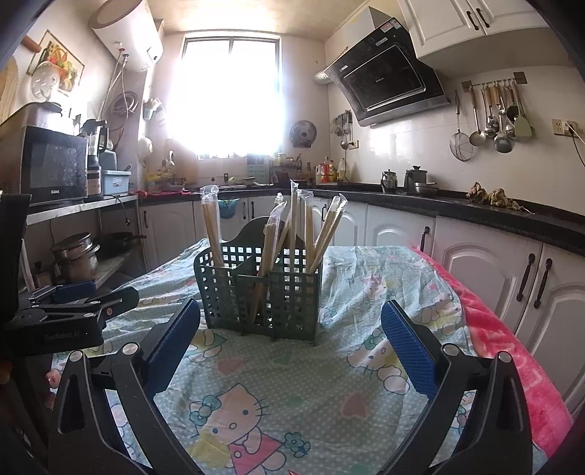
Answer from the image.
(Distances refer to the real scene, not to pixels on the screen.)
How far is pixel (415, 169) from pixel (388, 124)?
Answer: 53.3 cm
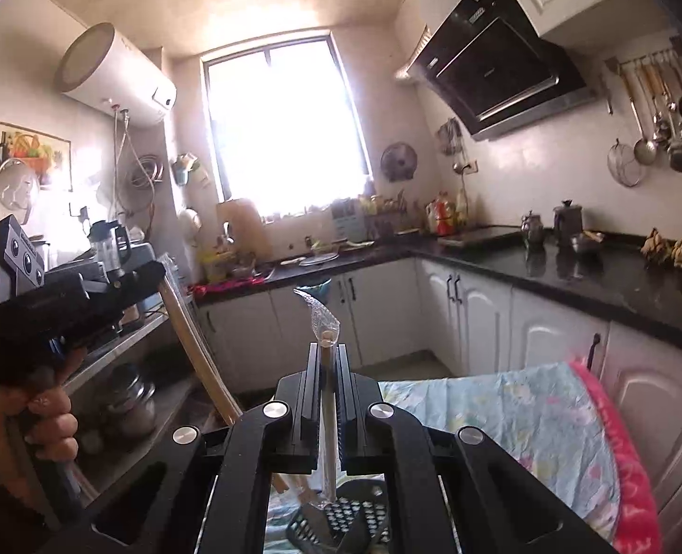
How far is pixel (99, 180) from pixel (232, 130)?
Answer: 110.9 cm
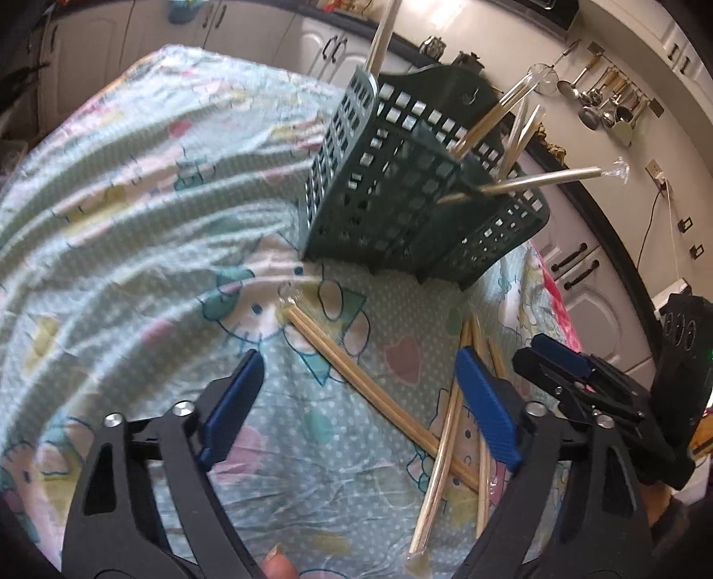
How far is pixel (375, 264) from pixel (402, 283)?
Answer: 2.9 cm
